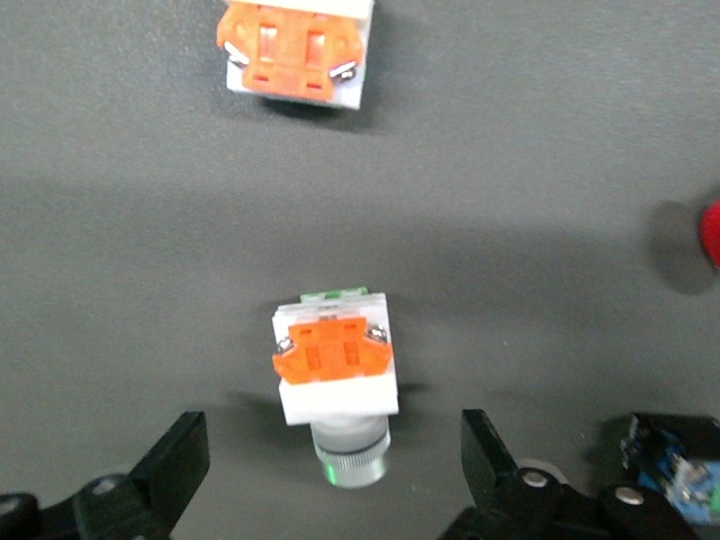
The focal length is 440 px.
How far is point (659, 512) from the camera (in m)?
0.091
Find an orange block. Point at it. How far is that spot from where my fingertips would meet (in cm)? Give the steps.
Where the fingertips would meet: at (336, 439), depth: about 16.4 cm
Orange block: at (333, 349), depth: about 13.8 cm
Forward = object depth - fingertip depth = 13.8 - 16.4 = -2.6 cm
Right of the fingertips: about 0.1 cm
Down from the fingertips: about -3.9 cm
Total distance = sqrt(forward^2 + right^2 + down^2) = sqrt((-2.6)^2 + 0.1^2 + (-3.9)^2) = 4.7 cm
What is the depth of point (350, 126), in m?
0.143
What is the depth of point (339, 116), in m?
0.142
